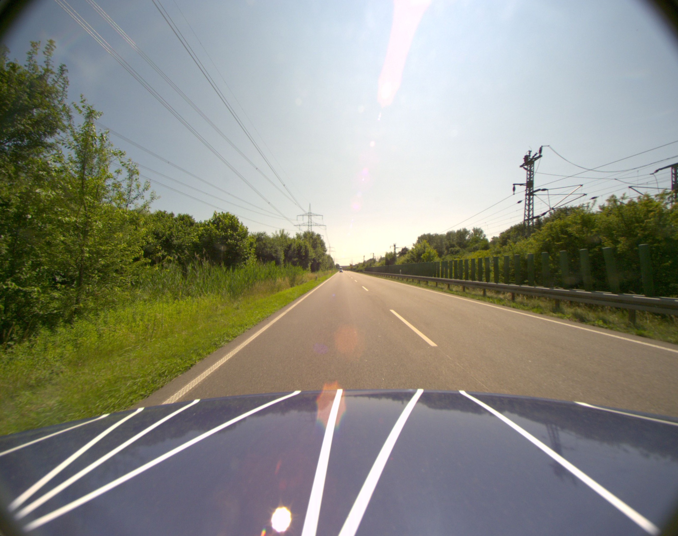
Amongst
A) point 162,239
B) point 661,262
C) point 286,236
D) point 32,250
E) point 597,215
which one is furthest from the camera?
point 286,236

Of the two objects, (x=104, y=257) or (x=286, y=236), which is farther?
(x=286, y=236)

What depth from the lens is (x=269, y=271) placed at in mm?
16294

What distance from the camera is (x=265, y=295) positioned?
13.9 metres

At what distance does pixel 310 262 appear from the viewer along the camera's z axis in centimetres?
4675

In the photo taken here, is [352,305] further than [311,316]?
Yes

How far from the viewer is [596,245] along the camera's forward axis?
9.12m

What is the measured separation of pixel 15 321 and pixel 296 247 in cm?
3361

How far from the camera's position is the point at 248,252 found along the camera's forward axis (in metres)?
17.6

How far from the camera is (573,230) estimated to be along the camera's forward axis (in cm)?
1016

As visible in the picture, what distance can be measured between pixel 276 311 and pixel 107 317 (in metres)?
5.00

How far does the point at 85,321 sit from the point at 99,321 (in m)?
1.22

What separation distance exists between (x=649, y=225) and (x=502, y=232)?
61.6 m

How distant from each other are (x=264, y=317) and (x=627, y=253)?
12487mm

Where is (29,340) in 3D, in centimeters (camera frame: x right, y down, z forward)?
(-755, 170, 577)

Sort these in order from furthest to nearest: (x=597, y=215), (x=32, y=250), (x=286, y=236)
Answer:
(x=286, y=236), (x=597, y=215), (x=32, y=250)

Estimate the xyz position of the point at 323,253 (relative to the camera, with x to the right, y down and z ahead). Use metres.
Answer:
(-4.44, -4.53, 61.78)

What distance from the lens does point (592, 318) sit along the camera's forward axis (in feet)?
26.9

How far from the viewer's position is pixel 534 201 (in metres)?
20.6

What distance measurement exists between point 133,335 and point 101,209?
4.46 m

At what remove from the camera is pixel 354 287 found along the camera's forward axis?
2050cm

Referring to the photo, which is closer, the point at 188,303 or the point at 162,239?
the point at 188,303

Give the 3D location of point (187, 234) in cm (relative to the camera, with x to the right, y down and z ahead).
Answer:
(-1532, -363, 2389)
